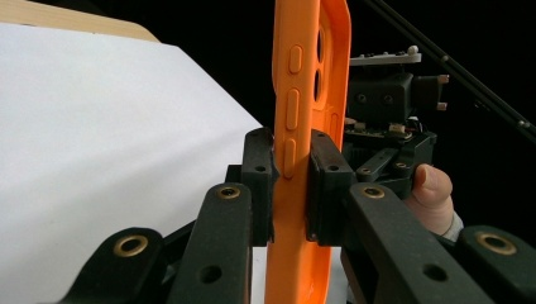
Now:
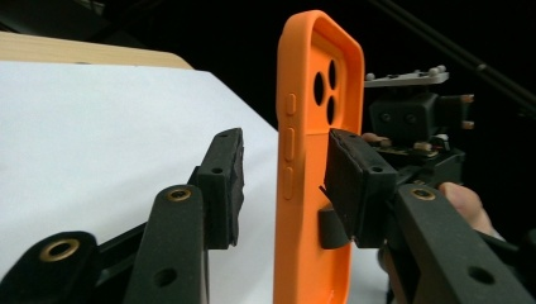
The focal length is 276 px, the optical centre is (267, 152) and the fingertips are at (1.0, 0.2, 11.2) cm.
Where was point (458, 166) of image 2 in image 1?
[431, 148]
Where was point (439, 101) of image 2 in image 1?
[414, 82]
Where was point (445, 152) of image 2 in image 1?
[419, 134]
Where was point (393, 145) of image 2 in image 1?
[367, 127]
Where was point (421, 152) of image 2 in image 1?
[397, 134]
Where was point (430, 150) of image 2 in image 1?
[404, 132]
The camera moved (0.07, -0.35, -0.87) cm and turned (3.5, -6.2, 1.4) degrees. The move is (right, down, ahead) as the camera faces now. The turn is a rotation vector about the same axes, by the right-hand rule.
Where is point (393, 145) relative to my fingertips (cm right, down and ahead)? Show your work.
Same point in image 1: (367, 127)
Lens distortion: small
With the camera's turn undone = (367, 127) rotated by (-3.5, 6.2, -1.4) degrees = (401, 140)
Parallax in x = 401 − 393 = 8 px, too small to triangulate
Depth ≈ 21.5 cm
Right of the camera = (x − centre x) × depth / focal length = (393 − 267) × 21.5 / 276 = 9.8 cm
Down from the camera = (y − centre y) × depth / focal length = (145 − 152) × 21.5 / 276 = -0.5 cm
Offset = (right, down, depth) − fingertips = (9.8, -0.5, 21.5) − (1.0, 0.2, 11.2) = (8.8, -0.7, 10.3) cm
Between the fingers? no
